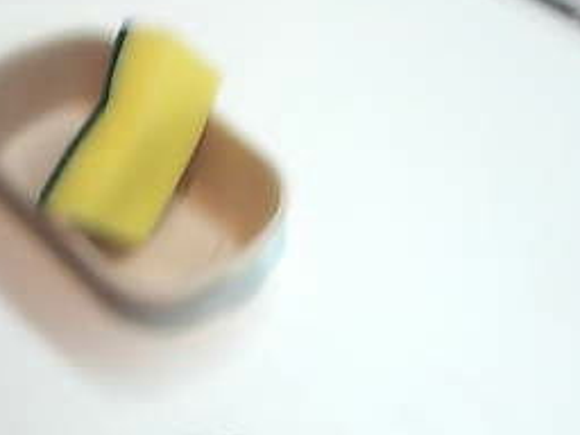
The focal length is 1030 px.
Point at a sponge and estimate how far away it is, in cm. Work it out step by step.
Position in the image: (141, 132)
Opposite edges: (86, 116), (188, 165)
Apparent size = sqrt((188 - 86)^2 + (165 - 116)^2) = 113 px
True size ≈ 5.9 cm
Depth = focal length * true size / apparent size = 1030 * 5.9 / 113 = 53.8 cm
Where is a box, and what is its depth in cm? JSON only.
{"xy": [234, 216], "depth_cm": 55.8}
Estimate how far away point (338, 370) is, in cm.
51.2
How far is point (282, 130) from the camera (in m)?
0.623
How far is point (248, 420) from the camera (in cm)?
49.1
